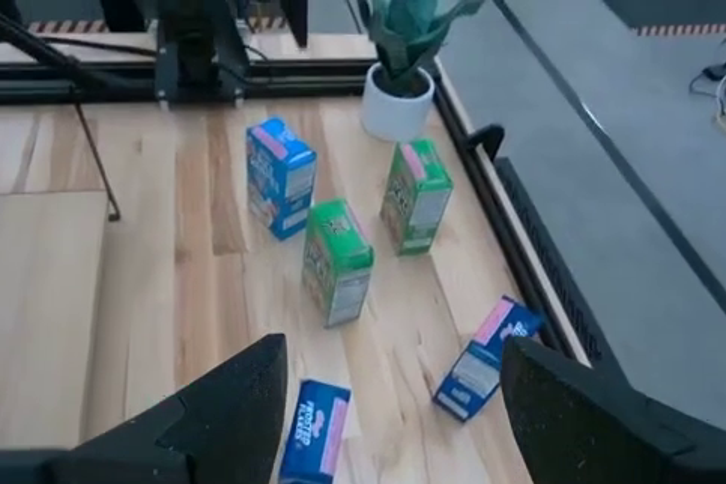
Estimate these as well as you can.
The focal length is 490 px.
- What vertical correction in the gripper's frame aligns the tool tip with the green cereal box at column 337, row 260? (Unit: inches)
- 3.6 inches down.
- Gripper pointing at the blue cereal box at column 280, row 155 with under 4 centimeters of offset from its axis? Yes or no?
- No.
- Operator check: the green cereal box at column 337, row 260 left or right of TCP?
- Left.
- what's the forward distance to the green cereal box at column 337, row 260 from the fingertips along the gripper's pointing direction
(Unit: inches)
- 13.0 inches.
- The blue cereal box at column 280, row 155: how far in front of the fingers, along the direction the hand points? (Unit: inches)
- 16.7 inches.
